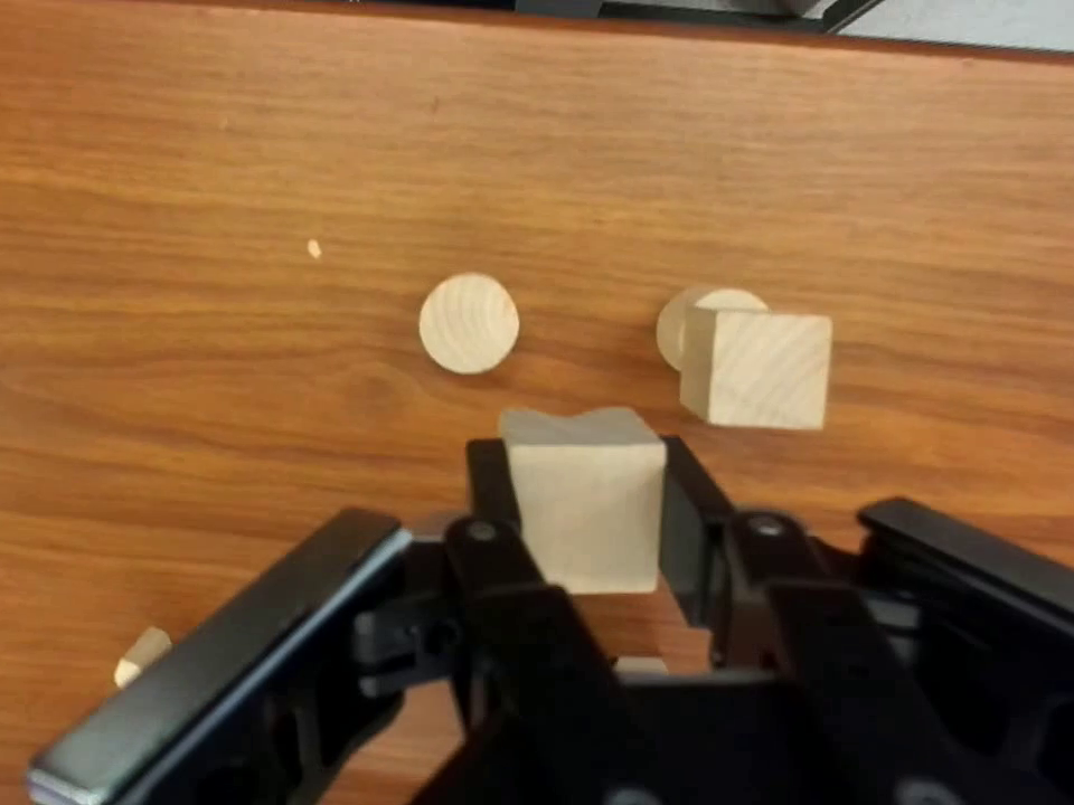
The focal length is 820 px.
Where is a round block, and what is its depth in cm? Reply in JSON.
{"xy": [470, 311], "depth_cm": 24.4}
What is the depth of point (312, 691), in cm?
10.7
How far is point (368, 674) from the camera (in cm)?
11.8
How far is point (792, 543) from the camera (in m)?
0.12
